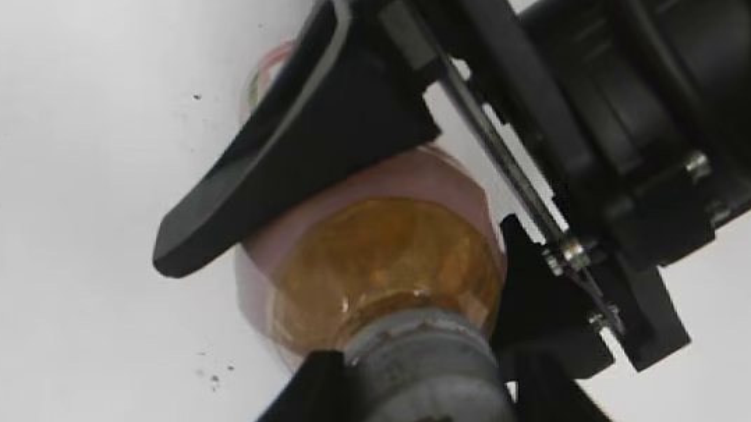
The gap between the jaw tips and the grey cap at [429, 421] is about 16mm.
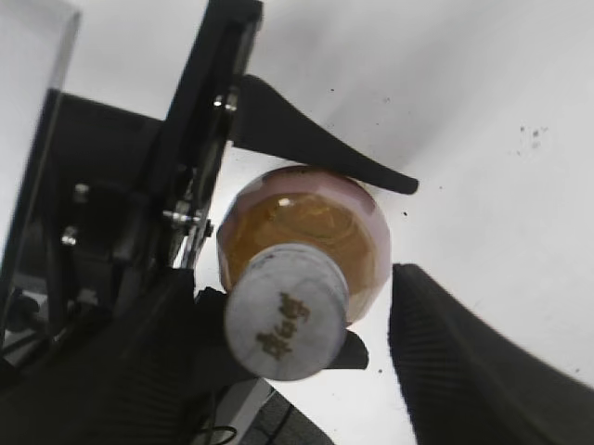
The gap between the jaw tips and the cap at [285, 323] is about 18mm.
